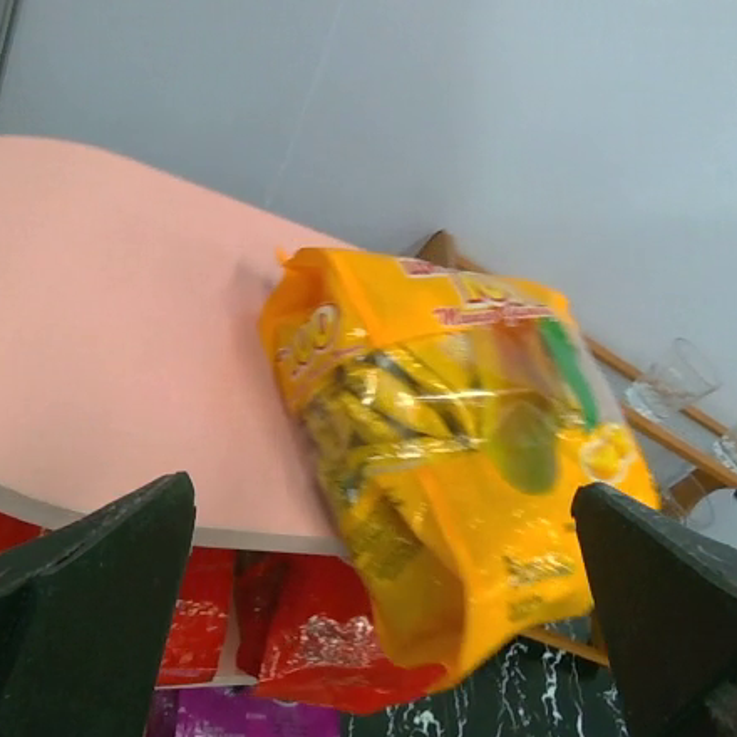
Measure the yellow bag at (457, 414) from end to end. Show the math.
Physical span ≈ 14.6 cm
Edges: (394, 256), (540, 622)
Span in pixels = √((540 - 394)² + (622 - 256)²) = 394 px
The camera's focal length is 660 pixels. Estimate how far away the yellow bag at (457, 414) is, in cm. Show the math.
Depth = focal length × physical span / span in pixels = 660 × 14.6 / 394 = 24.5 cm
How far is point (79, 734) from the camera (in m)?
0.092
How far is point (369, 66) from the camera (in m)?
0.505
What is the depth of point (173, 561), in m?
0.132
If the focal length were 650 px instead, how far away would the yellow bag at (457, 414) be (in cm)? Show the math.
Depth = focal length × physical span / span in pixels = 650 × 14.6 / 394 = 24.1 cm
